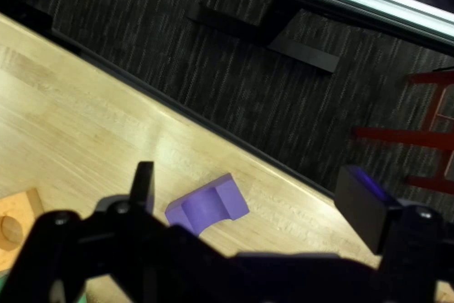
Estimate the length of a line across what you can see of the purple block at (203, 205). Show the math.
Real span ~ 3.8 cm
Edges: (196, 190), (213, 223)
Span in pixels = sqrt((213 - 196)**2 + (223 - 190)**2) = 37 px
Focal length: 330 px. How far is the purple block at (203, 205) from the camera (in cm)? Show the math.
Distance = focal length * real span / span in pixels = 330 * 3.8 / 37 = 33.9 cm
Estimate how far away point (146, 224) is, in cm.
10.3
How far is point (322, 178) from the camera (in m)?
1.343
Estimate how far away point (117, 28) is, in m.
1.353
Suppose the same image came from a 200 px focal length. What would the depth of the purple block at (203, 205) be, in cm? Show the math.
Distance = focal length * real span / span in pixels = 200 * 3.8 / 37 = 20.5 cm
